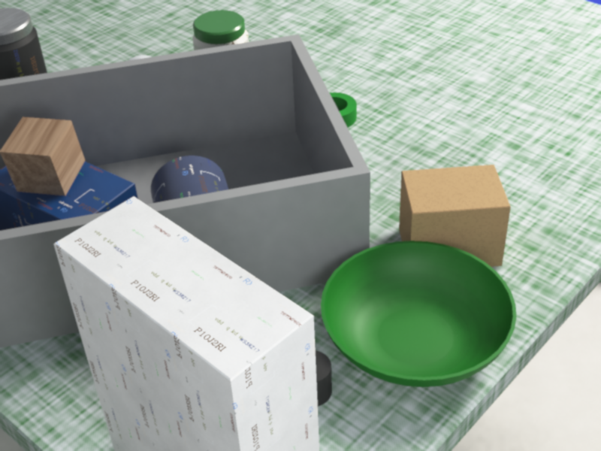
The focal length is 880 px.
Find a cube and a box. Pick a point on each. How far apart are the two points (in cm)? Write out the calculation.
Cube: pixel (43, 155), depth ≈ 80.1 cm
Box: pixel (456, 210), depth ≈ 79.0 cm
Difference across the image ≈ 37.7 cm
Depth difference = 80.1 − 79.0 = 1.1 cm
Distance = √(difference across the image² + depth difference²) = √(37.7² + 1.1²) = 37.7 cm
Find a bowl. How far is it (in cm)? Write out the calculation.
Position in the image: (418, 313)
Edges: (321, 313), (515, 313)
Apparent size = 515 − 321 = 194 px
Physical size ≈ 16.2 cm
Depth = focal length × physical size ÷ apparent size = 880 × 16.2 ÷ 194 = 73.5 cm
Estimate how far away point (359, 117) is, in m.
1.042
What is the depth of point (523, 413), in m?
1.561
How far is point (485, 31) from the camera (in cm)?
118.9
